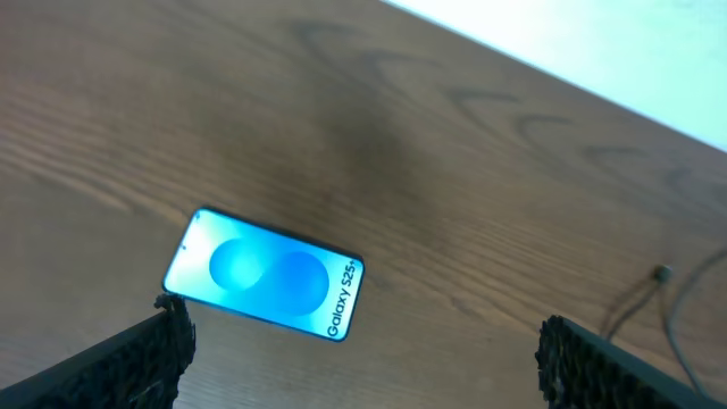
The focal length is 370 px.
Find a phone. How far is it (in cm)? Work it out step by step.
Location: (258, 272)
Edges: (179, 247), (356, 301)
Span in the image = √((356 − 179)² + (301 − 247)²) = 185 px
True span ≈ 15.6 cm
Distance = focal length × true span / span in the image = 370 × 15.6 / 185 = 31.2 cm
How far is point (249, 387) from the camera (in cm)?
29.1
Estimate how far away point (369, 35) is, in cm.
43.6
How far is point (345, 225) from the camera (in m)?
0.355
